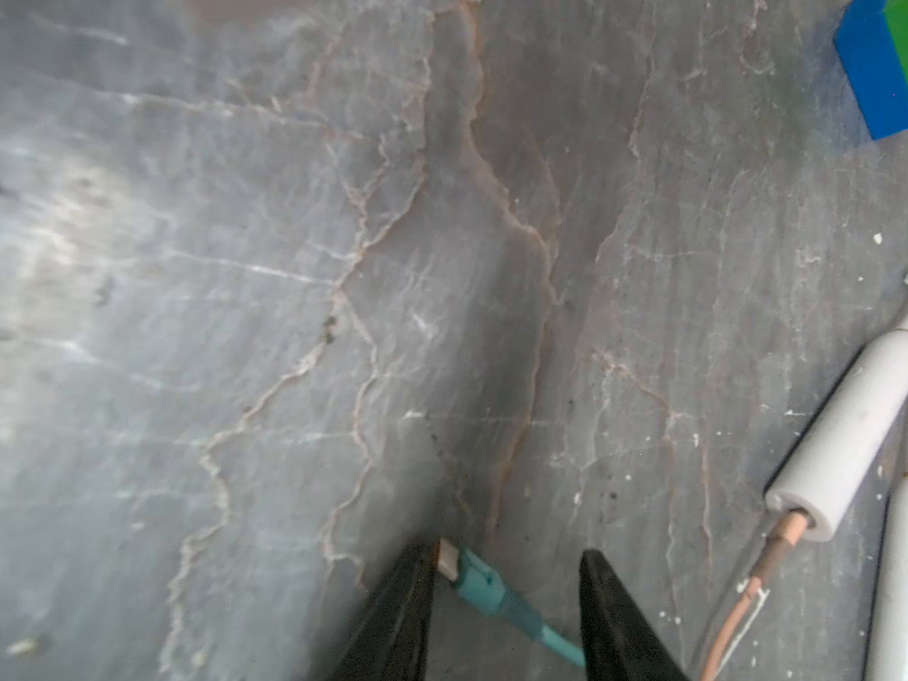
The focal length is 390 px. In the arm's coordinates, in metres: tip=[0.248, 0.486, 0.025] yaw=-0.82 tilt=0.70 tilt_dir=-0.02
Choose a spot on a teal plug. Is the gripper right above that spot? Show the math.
Teal plug: at (480, 586)
Going straight down, the gripper lands at: (494, 548)
Offset right in the picture ≈ -0.006 m
Offset up in the picture ≈ -0.005 m
Picture right, in the arm's axes = (cos(yaw), sin(yaw)) = (cos(-0.82), sin(-0.82)) = (0.682, -0.731)
Picture up, in the arm's axes = (-sin(yaw), cos(yaw)) = (0.731, 0.682)
Move = offset right · picture right + offset up · picture up = -0.006 · (0.682, -0.731) + (-0.005) · (0.731, 0.682) = (-0.008, 0.001) m
New position = tip + move = (0.248, 0.486) + (-0.008, 0.001) = (0.240, 0.487) m
Length of the move = √((-0.008)² + 0.001²) = 0.008 m
Lined up (within 0.02 m)? 0.008 < 0.02, so yes
